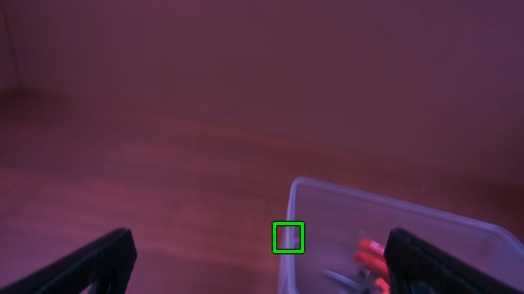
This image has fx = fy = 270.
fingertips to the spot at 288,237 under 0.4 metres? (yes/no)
yes

